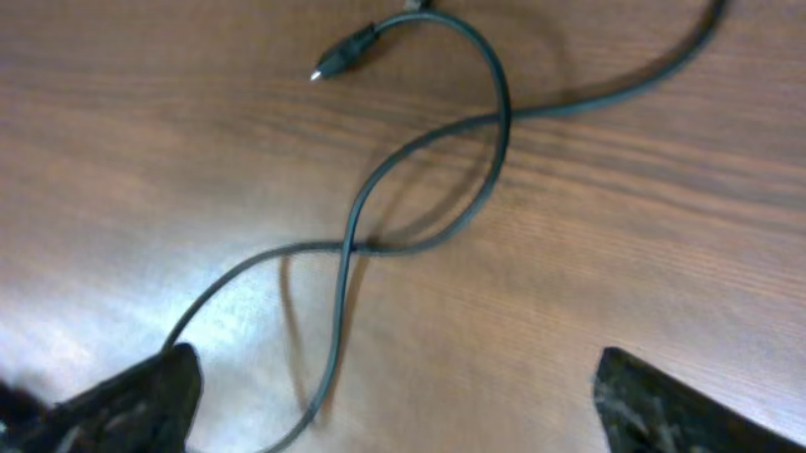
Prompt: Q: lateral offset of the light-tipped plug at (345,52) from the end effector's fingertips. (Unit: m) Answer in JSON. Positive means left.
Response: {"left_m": 0.033}

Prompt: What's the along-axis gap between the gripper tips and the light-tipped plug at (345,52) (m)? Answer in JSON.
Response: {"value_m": 0.190}

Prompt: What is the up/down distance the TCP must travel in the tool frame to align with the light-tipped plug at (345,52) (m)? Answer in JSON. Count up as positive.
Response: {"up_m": 0.064}

